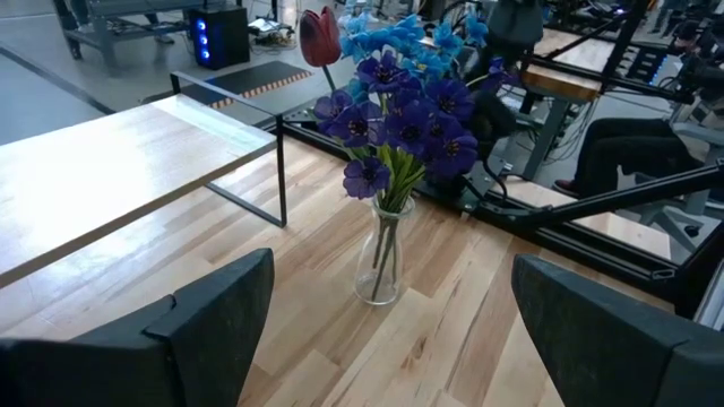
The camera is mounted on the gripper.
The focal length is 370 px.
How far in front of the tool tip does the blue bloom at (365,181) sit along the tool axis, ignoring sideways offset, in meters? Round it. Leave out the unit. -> 0.17
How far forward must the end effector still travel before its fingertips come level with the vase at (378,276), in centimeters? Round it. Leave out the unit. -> 30
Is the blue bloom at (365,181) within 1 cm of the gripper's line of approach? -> nope
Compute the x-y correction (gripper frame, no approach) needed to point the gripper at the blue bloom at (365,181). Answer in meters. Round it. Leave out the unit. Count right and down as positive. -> (-0.01, 0.02)
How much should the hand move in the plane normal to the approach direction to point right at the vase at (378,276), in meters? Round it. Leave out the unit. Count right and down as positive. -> (0.01, 0.18)
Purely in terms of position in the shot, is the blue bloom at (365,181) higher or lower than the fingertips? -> higher
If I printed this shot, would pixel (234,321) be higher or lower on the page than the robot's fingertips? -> lower
